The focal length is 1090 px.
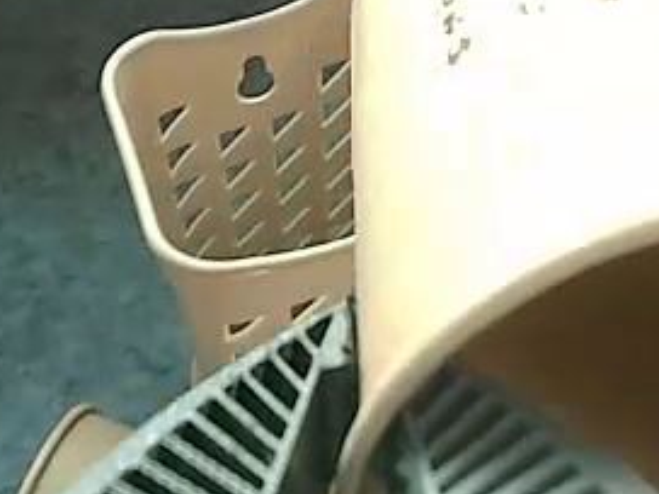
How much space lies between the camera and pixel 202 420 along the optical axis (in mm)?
112

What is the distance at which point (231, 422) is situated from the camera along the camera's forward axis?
114 millimetres

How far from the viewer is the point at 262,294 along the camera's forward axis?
25.0cm

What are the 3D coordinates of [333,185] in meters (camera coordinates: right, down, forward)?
(0.001, -0.020, 0.348)

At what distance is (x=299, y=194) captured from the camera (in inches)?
13.61

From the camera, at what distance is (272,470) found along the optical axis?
107 mm

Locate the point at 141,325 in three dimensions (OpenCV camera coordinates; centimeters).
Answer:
(-7.0, 2.9, 41.5)

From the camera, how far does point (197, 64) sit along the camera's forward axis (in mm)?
287

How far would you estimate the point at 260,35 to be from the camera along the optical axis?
0.286 metres

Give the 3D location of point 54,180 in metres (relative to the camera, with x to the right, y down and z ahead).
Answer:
(-0.112, -0.028, 0.454)

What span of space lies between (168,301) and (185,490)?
32.2 cm

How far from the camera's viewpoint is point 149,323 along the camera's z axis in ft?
1.364

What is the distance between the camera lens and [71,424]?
0.388m
